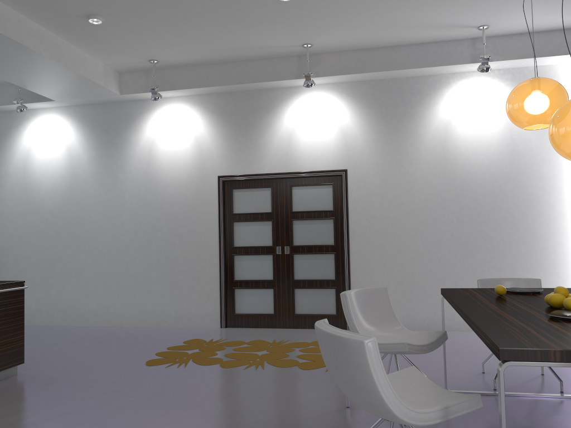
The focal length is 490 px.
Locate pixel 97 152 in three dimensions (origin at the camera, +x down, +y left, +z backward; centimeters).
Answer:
(-89, 271, -715)

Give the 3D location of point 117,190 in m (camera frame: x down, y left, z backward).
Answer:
(-0.33, 2.40, -7.06)

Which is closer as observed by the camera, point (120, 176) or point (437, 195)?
point (437, 195)

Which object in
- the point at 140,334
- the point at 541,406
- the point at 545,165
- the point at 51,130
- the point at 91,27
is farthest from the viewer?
the point at 51,130

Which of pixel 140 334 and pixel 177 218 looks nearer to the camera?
pixel 140 334

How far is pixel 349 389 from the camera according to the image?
6.79ft

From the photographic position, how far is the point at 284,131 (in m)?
6.59

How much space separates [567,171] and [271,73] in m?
3.79

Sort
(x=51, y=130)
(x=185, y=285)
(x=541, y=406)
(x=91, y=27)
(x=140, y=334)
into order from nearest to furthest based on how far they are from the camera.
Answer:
(x=541, y=406), (x=91, y=27), (x=140, y=334), (x=185, y=285), (x=51, y=130)

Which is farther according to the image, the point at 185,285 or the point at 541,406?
the point at 185,285

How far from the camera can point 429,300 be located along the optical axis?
20.1 feet

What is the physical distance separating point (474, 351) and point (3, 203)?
22.3ft

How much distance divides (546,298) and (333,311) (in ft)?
12.6

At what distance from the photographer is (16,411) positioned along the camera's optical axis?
11.7 ft

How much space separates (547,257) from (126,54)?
5.65m

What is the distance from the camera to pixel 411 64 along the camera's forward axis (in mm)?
5992

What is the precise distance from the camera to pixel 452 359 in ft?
15.4

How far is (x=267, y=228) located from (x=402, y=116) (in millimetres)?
2273

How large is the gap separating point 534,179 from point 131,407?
16.6ft

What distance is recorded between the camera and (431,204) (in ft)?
20.2

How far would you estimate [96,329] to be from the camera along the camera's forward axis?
22.3 ft

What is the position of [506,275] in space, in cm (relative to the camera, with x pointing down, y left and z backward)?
(74, -266, -595)

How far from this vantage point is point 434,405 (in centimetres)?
208
